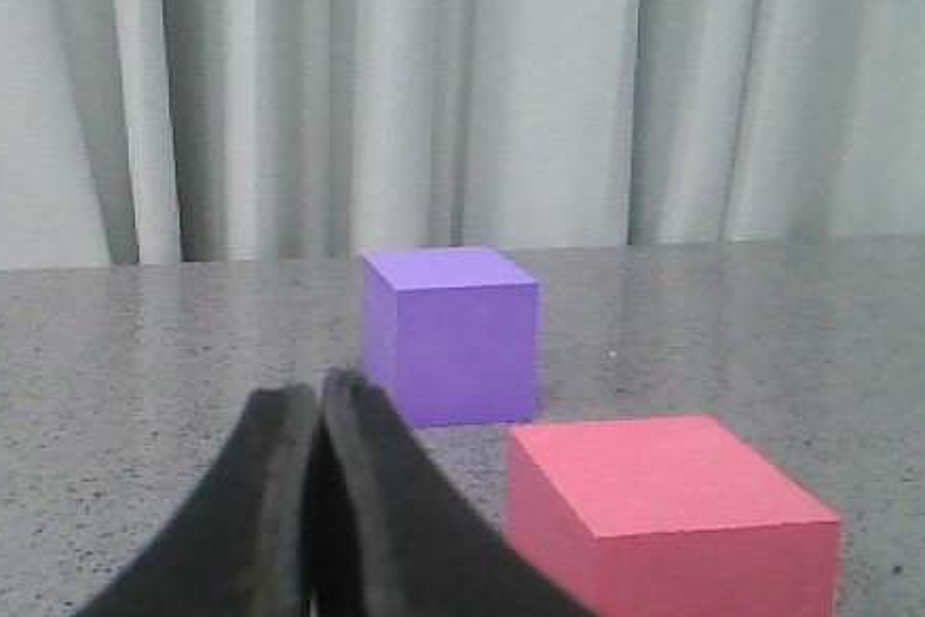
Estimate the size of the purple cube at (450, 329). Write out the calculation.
Physical span ≈ 7.9 cm
Endpoints: (450, 248), (450, 423)
Apparent span = 423 - 248 = 175 px
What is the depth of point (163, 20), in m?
0.662
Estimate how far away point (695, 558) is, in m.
0.236
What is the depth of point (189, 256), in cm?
71.0
